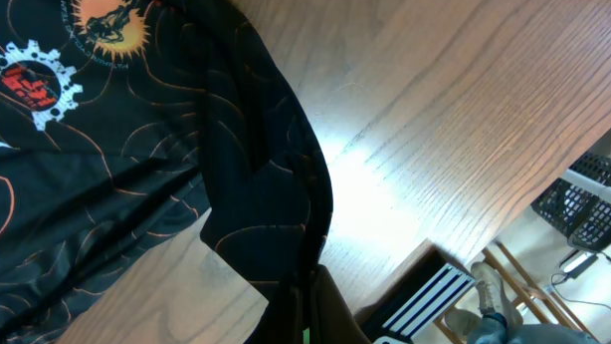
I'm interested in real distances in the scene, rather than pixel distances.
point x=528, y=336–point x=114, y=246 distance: 49 inches.
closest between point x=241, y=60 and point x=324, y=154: Point x=241, y=60.
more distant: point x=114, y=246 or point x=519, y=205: Point x=519, y=205.
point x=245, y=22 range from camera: 8 inches.
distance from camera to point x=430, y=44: 9 inches.
